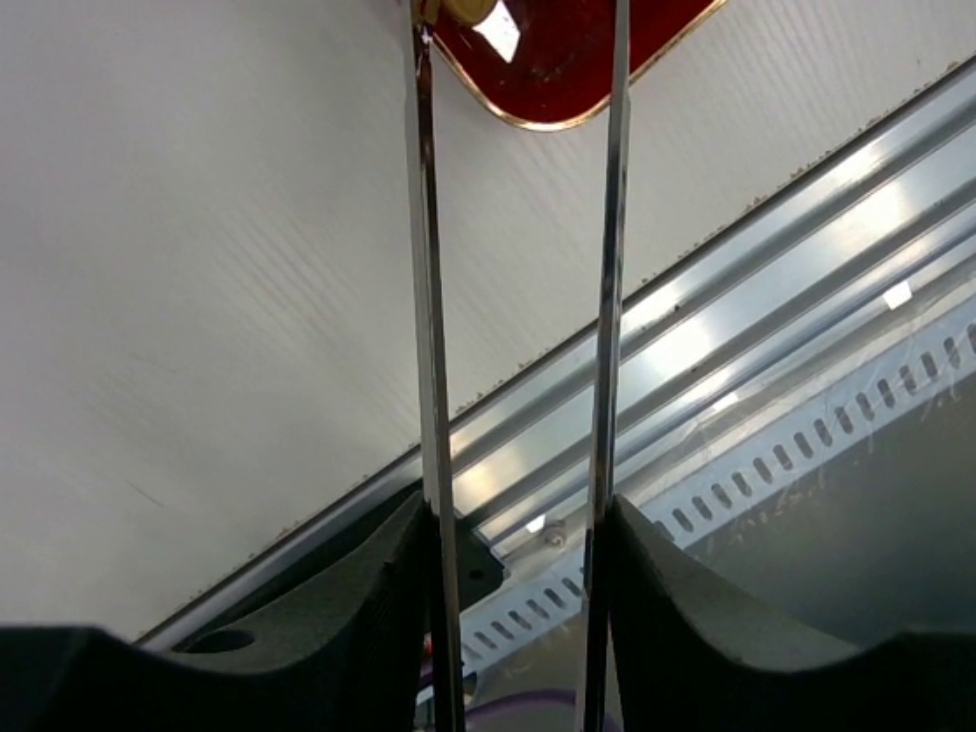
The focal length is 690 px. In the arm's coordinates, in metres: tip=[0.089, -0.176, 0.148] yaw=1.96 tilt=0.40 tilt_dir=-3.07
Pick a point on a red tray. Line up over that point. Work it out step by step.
Red tray: pixel (537, 60)
Going straight down, the gripper lands at: (473, 304)
Gap right in the picture ~ 0.023 m
Gap up in the picture ~ 0.086 m
Picture right, in the arm's axes = (cos(yaw), sin(yaw)) = (cos(1.96), sin(1.96)) = (-0.379, 0.925)
Picture up, in the arm's axes = (-sin(yaw), cos(yaw)) = (-0.925, -0.379)
Move = gap right * picture right + gap up * picture up = 0.023 * (-0.379, 0.925) + 0.086 * (-0.925, -0.379) = (-0.088, -0.011) m
New position = tip + move = (0.089, -0.176) + (-0.088, -0.011) = (0.001, -0.187) m
Distance to move = sqrt((-0.088)**2 + (-0.011)**2) = 0.089 m
Already lined up (within 0.02 m)? 0.089 >= 0.02, so no
